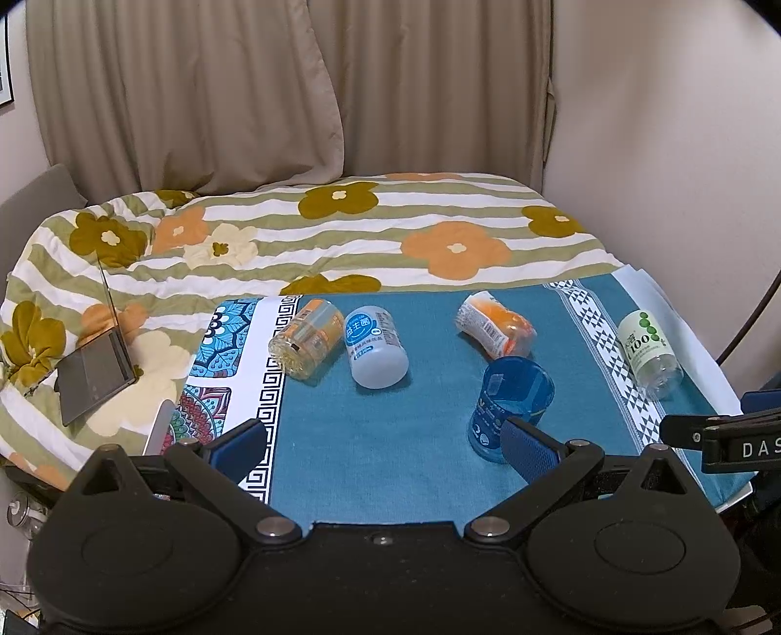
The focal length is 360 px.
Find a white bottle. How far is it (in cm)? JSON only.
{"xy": [373, 346], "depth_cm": 36.6}
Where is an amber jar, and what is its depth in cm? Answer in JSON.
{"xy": [305, 339], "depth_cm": 38.2}
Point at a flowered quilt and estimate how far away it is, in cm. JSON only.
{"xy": [342, 234], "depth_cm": 100.4}
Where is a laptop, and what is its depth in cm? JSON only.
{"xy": [95, 366], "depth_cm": 66.7}
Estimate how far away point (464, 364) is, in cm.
42.3
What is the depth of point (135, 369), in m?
0.666
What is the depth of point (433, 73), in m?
1.142
